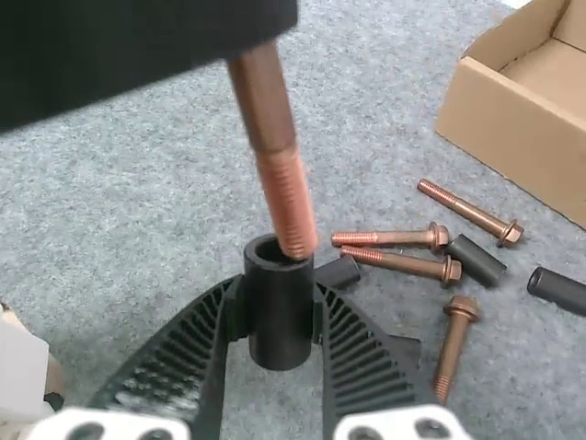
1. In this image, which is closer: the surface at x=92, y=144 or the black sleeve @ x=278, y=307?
the black sleeve @ x=278, y=307
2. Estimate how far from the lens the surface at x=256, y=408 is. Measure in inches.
9.0in
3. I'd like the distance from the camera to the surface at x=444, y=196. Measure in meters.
0.289m
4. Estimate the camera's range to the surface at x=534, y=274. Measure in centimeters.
25.5cm
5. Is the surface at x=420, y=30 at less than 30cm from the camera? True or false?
false
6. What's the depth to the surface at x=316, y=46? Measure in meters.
0.390m
